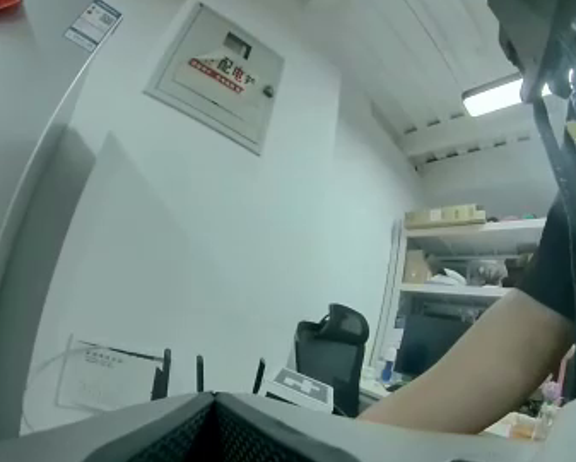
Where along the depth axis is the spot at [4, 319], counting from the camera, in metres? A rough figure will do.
0.45
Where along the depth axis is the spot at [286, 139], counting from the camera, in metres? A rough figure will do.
1.07
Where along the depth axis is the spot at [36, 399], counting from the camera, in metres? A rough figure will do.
0.38
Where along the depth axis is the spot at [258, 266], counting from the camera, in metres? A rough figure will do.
0.91
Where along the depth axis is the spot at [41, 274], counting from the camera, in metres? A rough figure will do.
0.56
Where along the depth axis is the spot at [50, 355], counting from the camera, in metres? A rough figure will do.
0.43
